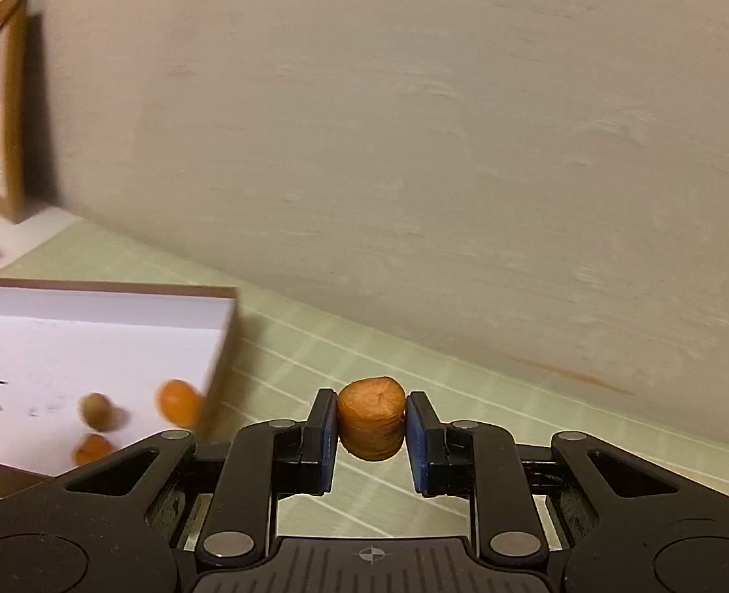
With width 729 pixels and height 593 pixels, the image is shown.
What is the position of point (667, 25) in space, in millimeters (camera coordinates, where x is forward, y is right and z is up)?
(226, 189, 169)

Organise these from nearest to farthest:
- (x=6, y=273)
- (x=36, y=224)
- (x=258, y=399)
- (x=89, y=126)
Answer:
(x=258, y=399) < (x=6, y=273) < (x=89, y=126) < (x=36, y=224)

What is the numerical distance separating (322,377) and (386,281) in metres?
0.105

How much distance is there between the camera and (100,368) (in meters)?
0.355

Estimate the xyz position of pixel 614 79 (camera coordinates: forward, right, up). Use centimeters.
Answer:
(26.2, 16.1, 13.9)

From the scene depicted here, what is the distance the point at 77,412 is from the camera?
312mm

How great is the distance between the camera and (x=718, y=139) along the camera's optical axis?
0.795 ft

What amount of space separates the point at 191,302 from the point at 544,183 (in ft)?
0.964

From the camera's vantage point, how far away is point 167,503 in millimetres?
71

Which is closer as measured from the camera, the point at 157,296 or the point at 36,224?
the point at 157,296

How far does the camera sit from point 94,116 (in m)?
0.522

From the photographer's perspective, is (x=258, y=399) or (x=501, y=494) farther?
(x=258, y=399)

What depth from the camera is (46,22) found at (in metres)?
0.496

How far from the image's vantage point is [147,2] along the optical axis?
0.405 m

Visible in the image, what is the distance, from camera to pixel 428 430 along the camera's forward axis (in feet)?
0.337

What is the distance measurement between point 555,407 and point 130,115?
20.81 inches

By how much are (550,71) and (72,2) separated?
57.3 centimetres

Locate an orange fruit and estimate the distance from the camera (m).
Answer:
[371,417], 0.122 m
